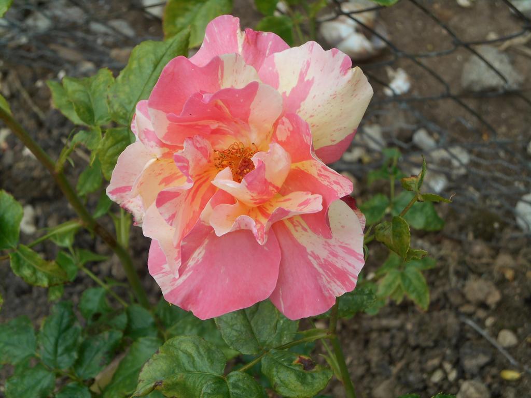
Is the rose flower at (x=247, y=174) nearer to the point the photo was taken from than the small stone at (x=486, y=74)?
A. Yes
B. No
A
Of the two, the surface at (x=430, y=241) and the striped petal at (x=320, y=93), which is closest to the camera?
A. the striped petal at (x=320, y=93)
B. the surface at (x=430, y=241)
A
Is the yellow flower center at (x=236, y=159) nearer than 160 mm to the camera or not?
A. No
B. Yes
A
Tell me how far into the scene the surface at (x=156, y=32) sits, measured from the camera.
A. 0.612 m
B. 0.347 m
A
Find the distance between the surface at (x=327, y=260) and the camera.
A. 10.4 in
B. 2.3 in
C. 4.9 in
A
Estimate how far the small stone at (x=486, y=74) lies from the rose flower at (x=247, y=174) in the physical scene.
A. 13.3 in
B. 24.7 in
A
